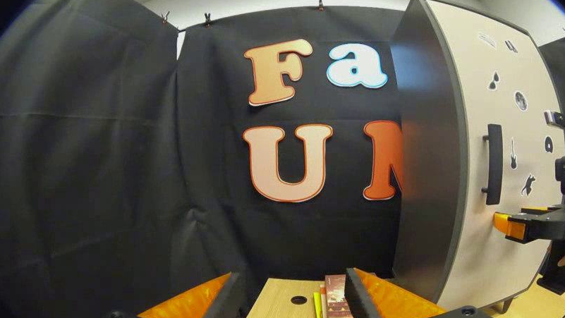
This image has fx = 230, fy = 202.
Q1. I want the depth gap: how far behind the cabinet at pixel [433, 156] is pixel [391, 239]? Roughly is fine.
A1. 8cm

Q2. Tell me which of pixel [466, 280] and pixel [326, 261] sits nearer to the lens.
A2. Pixel [466, 280]

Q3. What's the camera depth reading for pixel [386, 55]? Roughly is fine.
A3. 20cm

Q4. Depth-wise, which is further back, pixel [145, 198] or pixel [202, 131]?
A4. Pixel [202, 131]

